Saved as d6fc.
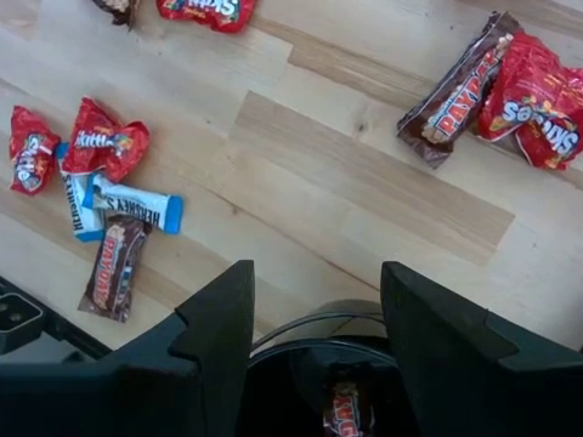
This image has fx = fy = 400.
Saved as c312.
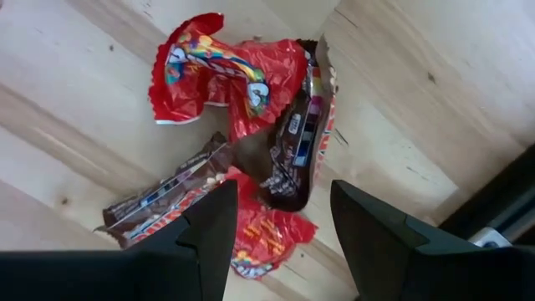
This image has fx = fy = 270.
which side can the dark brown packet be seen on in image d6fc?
right
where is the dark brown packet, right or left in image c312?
left
